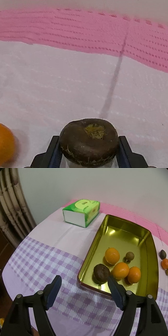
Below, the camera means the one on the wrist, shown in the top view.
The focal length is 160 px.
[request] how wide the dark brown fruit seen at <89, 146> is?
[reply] roughly 1.6 in
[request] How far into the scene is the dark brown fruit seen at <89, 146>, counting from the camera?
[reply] roughly 3.9 in
